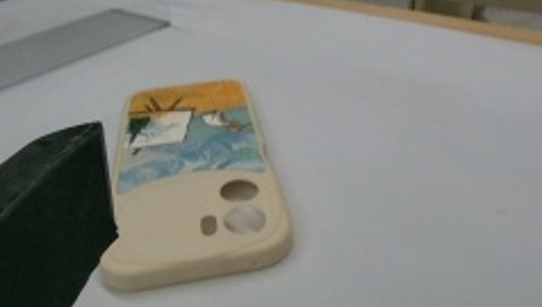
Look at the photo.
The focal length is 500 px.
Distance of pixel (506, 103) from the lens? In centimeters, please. Around 31.4 centimeters.
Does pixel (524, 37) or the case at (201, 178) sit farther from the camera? Pixel (524, 37).
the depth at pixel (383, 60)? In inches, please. Around 15.1 inches.
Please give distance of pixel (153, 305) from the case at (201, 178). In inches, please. Around 2.6 inches.
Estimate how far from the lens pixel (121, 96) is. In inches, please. Around 14.2 inches.
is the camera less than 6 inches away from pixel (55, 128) Nope.
